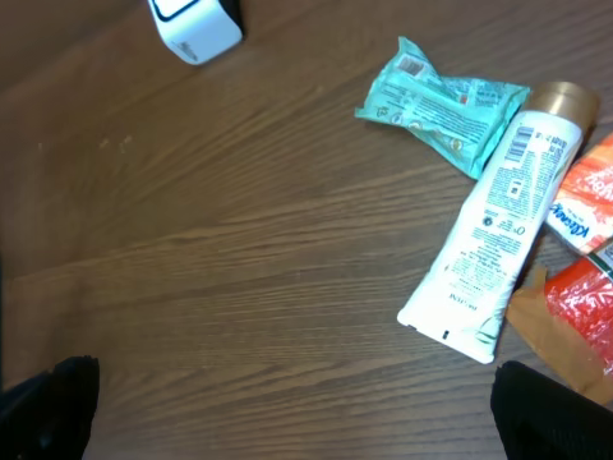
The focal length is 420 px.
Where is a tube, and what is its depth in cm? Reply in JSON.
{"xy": [455, 308], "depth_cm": 30.7}
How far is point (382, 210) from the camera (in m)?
0.388
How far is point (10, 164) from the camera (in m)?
0.751
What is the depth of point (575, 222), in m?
0.289
